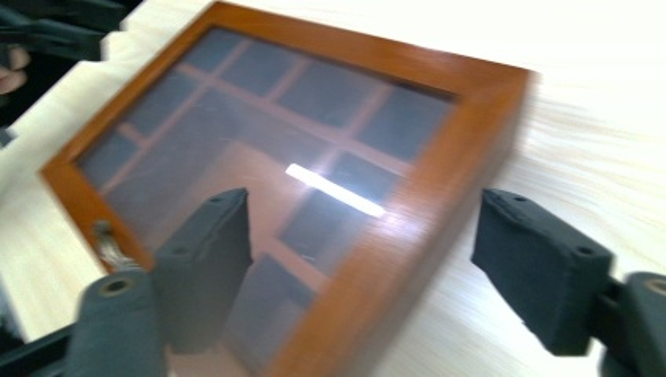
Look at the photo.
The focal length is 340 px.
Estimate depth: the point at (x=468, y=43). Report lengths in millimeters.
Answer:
Around 253 mm.
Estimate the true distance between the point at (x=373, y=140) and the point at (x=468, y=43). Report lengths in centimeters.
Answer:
The distance is about 13.8 cm.
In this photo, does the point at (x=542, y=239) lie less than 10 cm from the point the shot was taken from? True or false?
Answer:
True.
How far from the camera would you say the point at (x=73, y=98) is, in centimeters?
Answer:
About 41.8 cm.
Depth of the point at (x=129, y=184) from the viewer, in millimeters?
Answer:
It's about 221 mm away.
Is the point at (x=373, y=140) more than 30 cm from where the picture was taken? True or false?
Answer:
False.
